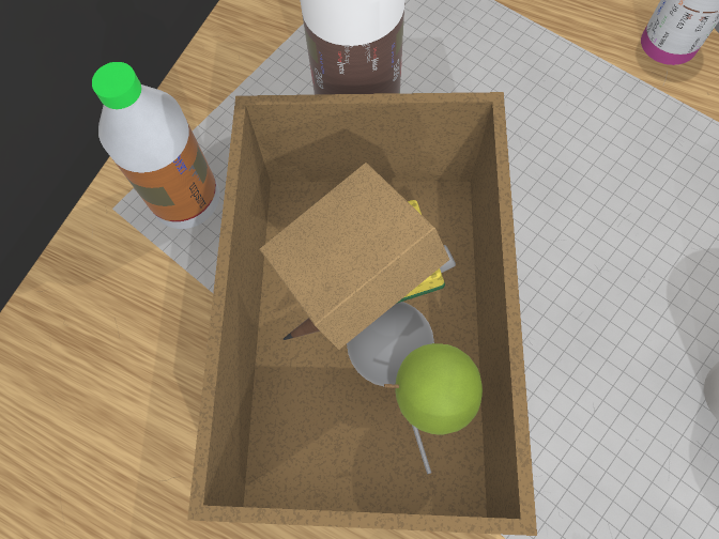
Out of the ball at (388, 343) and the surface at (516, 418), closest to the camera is the surface at (516, 418).
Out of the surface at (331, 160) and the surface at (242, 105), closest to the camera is the surface at (242, 105).
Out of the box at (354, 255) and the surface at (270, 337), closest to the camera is the box at (354, 255).
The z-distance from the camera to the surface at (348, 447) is 48 cm.
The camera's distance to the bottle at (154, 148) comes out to 45 cm.
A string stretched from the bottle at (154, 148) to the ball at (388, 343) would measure 22 cm.
